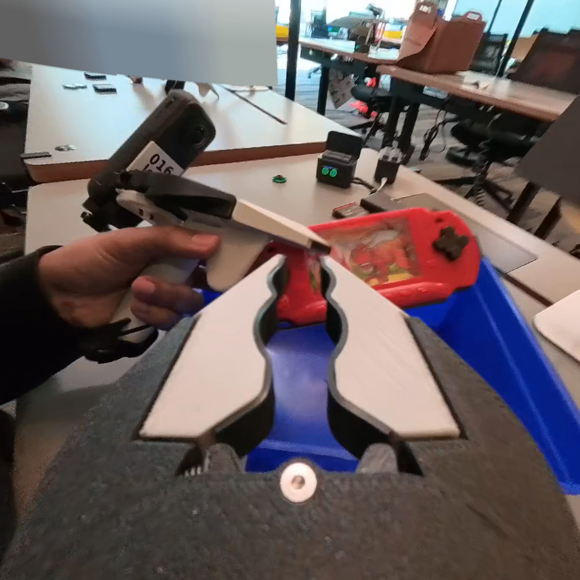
How far are the spot at pixel [84, 235] and the spot at pixel [338, 44] from each other in inches? -> 117 in
The spot at pixel [312, 129] farther than the spot at pixel [45, 237] by in inches? -> 17 in
Going by depth from the camera, is the spot at pixel [106, 374] the nearer one relative to the spot at pixel [306, 205]? -> yes
How far is it from the spot at pixel [312, 129] over to the spot at pixel [45, 237] in inches? -> 28 in
how much deeper in the frame is the spot at pixel [338, 44] than the spot at pixel [82, 495]
Give it in inches. -> 98 in
How far into the scene is the spot at pixel [84, 235], counting from the camera in inches? -> 18 in
If I drew a straight line from the spot at pixel [306, 205] to the spot at pixel [82, 495], how long would it be in inches? -> 22 in
